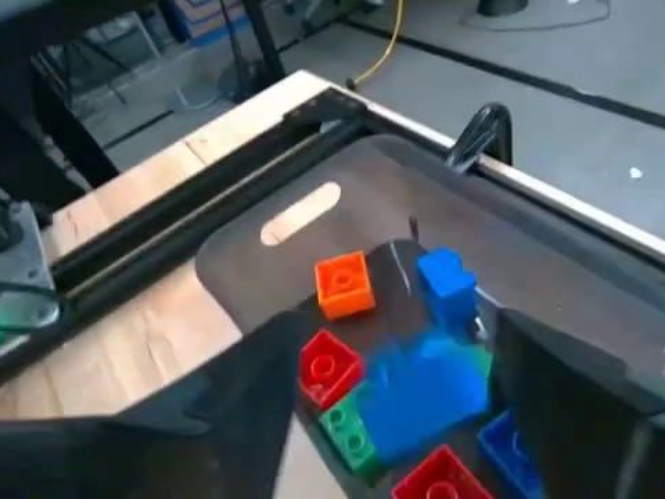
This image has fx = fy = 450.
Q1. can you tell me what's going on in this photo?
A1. a gripper is reaching over a bunch of colorful toy bricks on a dark board, which sits on a wooden table in a workshop-like room.

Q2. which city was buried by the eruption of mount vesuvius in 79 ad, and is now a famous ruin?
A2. pompeii was buried by that eruption.

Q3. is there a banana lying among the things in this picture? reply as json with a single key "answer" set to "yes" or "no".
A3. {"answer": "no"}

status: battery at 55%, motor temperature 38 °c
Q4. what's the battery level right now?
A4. 55%

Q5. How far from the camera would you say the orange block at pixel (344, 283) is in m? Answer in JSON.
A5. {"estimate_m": 0.275}

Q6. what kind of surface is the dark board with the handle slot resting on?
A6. it's resting on a light wooden tabletop.

